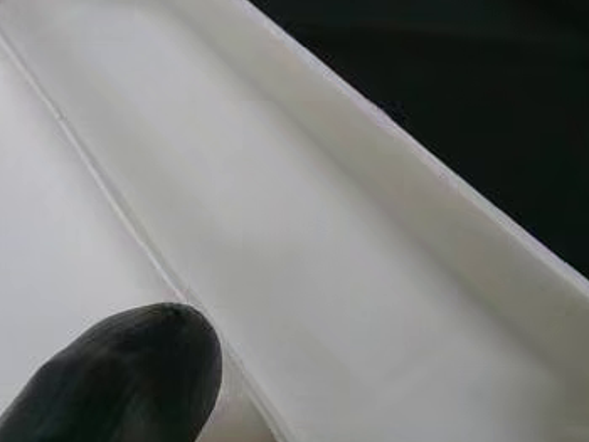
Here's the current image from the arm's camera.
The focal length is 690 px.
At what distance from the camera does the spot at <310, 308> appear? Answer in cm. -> The spot at <310, 308> sits about 15 centimetres away.
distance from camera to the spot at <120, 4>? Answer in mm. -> Depth: 245 millimetres.
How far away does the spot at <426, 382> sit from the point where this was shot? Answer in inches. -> Roughly 5 inches from the viewpoint.
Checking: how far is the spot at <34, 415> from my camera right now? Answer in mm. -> About 66 millimetres.
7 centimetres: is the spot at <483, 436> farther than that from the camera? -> Yes.
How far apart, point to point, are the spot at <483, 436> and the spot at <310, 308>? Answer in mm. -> Just about 50 millimetres.
